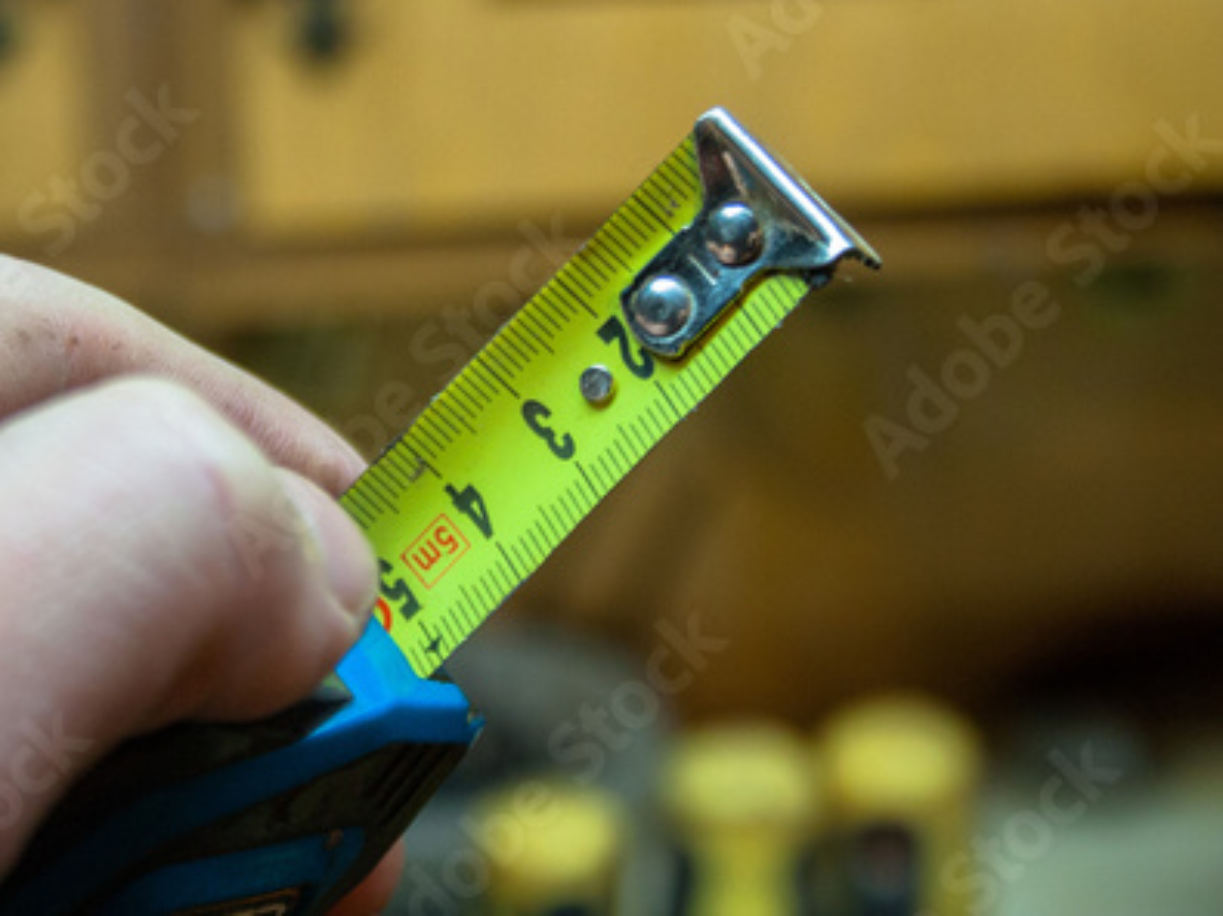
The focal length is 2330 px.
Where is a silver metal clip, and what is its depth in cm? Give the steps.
Position in the image: (735, 239)
Edge pixels: (636, 335), (800, 181)
Apparent span = √((800 - 636)² + (335 - 181)²) = 225 px
Physical span ≈ 1.4 cm
Distance from the camera = focal length · physical span / apparent span = 2330 · 1.4 / 225 = 14.5 cm
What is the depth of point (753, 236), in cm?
14.5
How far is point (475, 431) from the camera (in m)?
0.15
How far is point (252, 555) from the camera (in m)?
0.13
